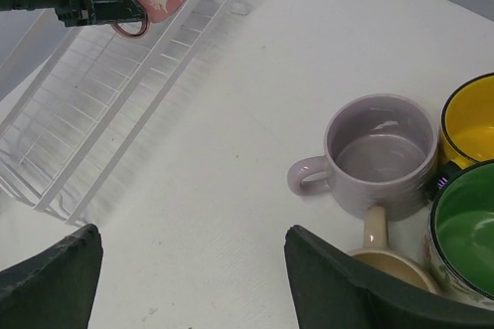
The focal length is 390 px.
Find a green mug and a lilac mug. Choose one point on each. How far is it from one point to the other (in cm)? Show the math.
Green mug: pixel (470, 229), depth ≈ 34.6 cm
Lilac mug: pixel (378, 160), depth ≈ 40.5 cm
Gap in the image plane ≈ 8.7 cm
Depth gap = 40.5 − 34.6 = 5.9 cm
Straight-line distance = √(gap in the image plane² + depth gap²) = √(8.7² + 5.9²) = 10.5 cm
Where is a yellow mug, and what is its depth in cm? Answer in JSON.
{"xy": [477, 117], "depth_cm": 35.3}
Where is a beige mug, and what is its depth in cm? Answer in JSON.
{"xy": [376, 253], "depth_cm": 29.7}
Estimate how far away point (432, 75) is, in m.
0.423
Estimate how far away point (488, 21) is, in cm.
42.1
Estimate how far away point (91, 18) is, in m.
0.445
